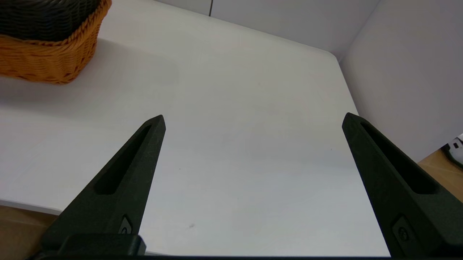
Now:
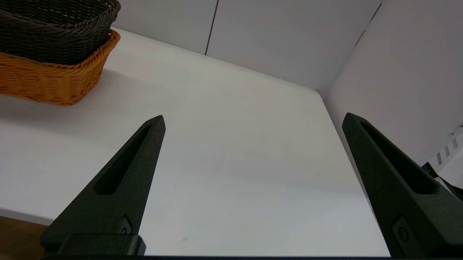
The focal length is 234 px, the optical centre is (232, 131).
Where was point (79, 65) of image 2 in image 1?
[66, 41]
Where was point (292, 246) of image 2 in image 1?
[300, 230]
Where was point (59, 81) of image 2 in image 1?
[48, 60]
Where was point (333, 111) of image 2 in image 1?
[350, 75]
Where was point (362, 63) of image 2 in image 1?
[387, 20]
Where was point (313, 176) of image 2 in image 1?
[325, 153]
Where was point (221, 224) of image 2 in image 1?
[227, 208]
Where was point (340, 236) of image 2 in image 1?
[351, 217]
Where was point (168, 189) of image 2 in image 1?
[171, 173]
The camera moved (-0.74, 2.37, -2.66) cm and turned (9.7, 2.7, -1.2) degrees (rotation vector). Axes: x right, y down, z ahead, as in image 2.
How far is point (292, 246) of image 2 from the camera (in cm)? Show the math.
In image 1: (300, 230)
Lens distortion: small
Without the rotation = (300, 230) rotated by (-9.7, -2.7, 1.2) degrees = (291, 281)
Disparity in y = 281 - 246 = 35 px
Pixels from centre = 281 - 131 = 150 px
Depth = (focal length × move down - pixels from centre × move ahead) / disparity = (234 × 2.37 - 150 × (-2.66)) / 35 = (554.58 - (-399)) / 35 = 953.58 / 35 = 27.2 cm
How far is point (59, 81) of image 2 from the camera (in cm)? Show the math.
In image 1: (48, 60)
Lens distortion: small
Without the rotation = (48, 60) rotated by (-9.7, -2.7, 1.2) degrees = (38, 96)
Disparity in x = 38 - 59 = -21 px
Pixels from centre = 38 - 232 = -194 px
Depth = (focal length × move right - pixels from centre × move ahead) / disparity = (234 × (-0.74) - (-194) × (-2.66)) / (-21) = (-173.16 - 516.04) / (-21) = -689.2 / (-21) = 32.8 cm
